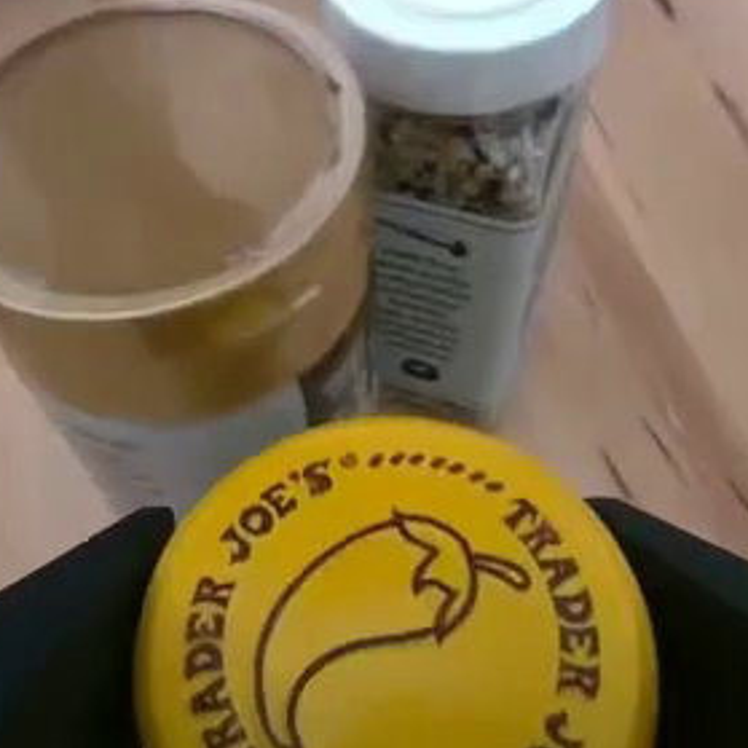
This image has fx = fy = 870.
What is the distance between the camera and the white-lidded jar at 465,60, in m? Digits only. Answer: 0.121
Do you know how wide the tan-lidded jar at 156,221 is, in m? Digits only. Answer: 0.055
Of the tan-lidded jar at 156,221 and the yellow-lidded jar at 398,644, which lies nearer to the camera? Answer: yellow-lidded jar
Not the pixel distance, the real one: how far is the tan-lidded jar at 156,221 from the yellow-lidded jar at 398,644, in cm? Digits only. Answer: 6.0
